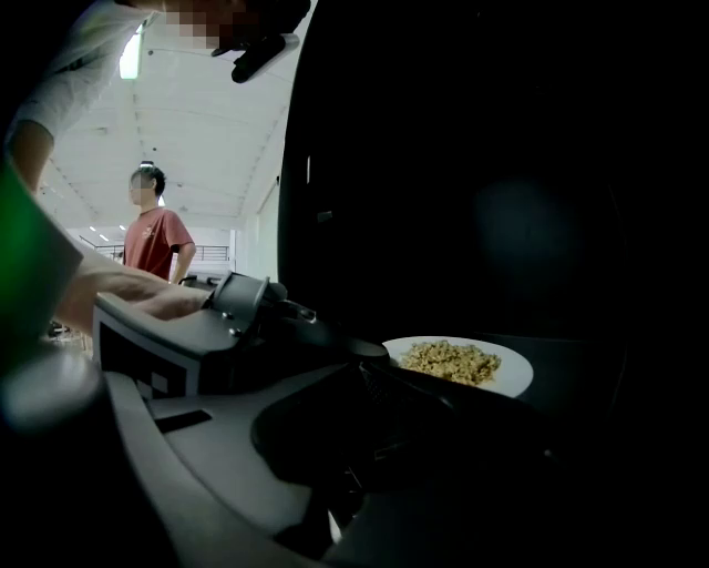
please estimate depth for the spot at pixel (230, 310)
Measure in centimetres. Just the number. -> 7.8
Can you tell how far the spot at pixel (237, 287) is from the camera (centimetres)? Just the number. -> 8.8
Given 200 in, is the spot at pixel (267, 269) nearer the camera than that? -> Yes.
